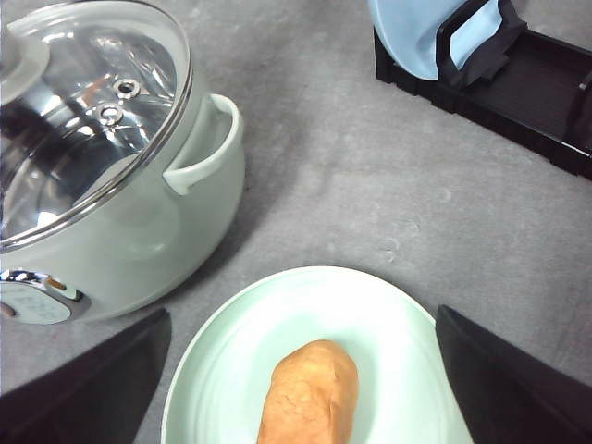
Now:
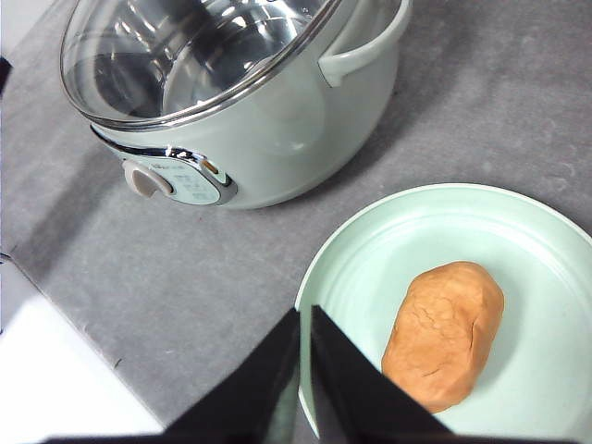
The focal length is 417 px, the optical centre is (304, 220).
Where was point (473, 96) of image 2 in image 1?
[312, 187]
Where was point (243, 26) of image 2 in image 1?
[91, 135]
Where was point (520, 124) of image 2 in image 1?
[352, 208]
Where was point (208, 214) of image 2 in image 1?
[62, 330]
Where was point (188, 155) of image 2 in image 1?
[29, 277]
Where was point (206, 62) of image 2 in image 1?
[52, 171]
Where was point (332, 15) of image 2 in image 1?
[169, 134]
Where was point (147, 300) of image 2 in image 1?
out of view
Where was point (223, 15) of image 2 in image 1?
[67, 126]
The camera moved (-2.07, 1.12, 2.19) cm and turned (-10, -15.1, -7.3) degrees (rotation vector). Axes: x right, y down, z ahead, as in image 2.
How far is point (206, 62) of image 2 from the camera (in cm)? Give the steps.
In image 1: (52, 171)
Lens distortion: small
Corrected for the turn = (52, 171) rotated by (10, 15.1, 7.3) degrees = (189, 81)
Shift in y = 81 - 62 = 19 px
Pixels from centre = 81 - 220 = -139 px
Depth = (focal length · move down - pixels from centre · move ahead) / shift = (417 · 1.12 - (-139) · 2.19) / 19 = (467.04 - (-304.41)) / 19 = 771.45 / 19 = 40.6 cm
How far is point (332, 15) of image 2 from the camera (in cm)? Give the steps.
In image 1: (169, 134)
Lens distortion: small
Corrected for the turn = (169, 134) rotated by (10, 15.1, 7.3) degrees = (296, 50)
Shift in x = 296 - 332 = -36 px
Pixels from centre = 296 - 304 = -8 px
Depth = (focal length · move right - pixels from centre · move ahead) / shift = (417 · (-2.07) - (-8) · 2.19) / (-36) = (-863.19 - (-17.52)) / (-36) = -845.67 / (-36) = 23.5 cm
